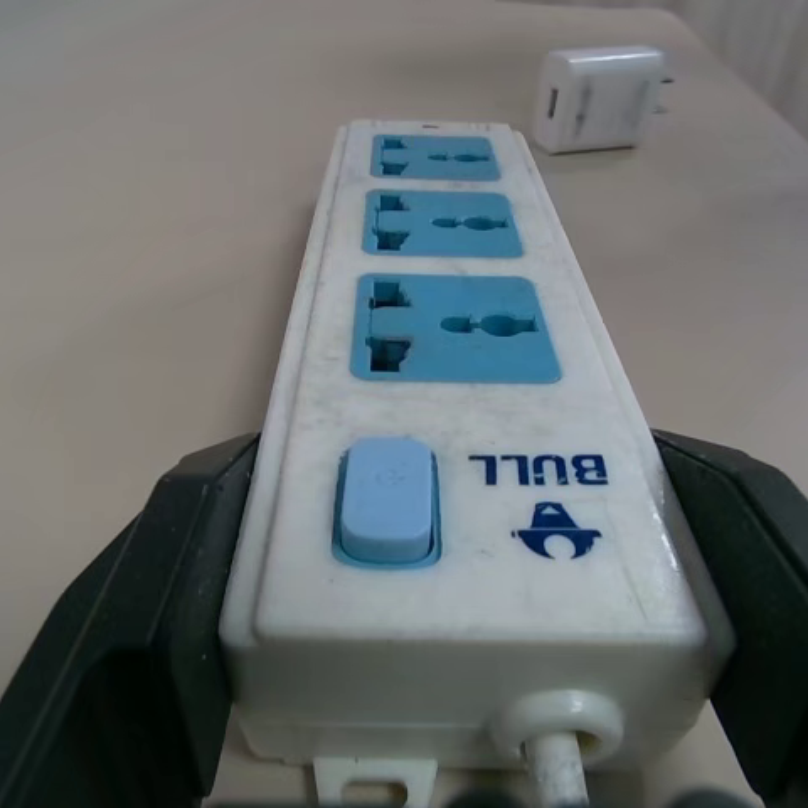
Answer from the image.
Question: Suppose the white charger slid a tiny bit left within the picture. Would its on-screen distance from the power strip grow?
Answer: no

Question: Suppose the picture is spun 180°: on which side of the power strip does the white charger land, right or left?
Answer: left

